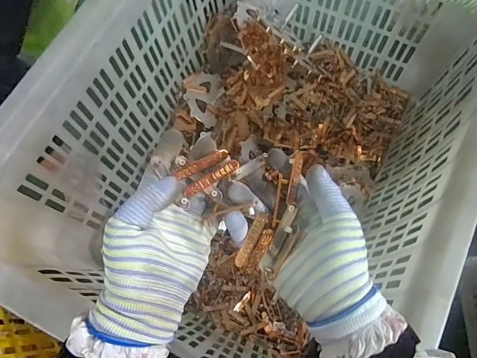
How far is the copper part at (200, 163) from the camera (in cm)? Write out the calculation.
Edge pixels: (173, 176), (228, 152)
Physical size ≈ 5.6 cm
Apparent size = sqrt((228 - 173)^2 + (176 - 152)^2) = 60 px
Focal length ≈ 350 px
Depth = focal length * physical size / apparent size = 350 * 5.6 / 60 = 32.7 cm
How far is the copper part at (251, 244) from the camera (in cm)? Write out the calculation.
Edge pixels: (265, 213), (237, 268)
Physical size ≈ 5.8 cm
Apparent size = sqrt((265 - 237)^2 + (268 - 213)^2) = 62 px
Depth = focal length * physical size / apparent size = 350 * 5.8 / 62 = 32.7 cm
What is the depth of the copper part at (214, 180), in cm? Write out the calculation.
Edge pixels: (186, 197), (238, 162)
Physical size ≈ 5.8 cm
Apparent size = sqrt((238 - 186)^2 + (197 - 162)^2) = 63 px
Depth = focal length * physical size / apparent size = 350 * 5.8 / 63 = 32.2 cm
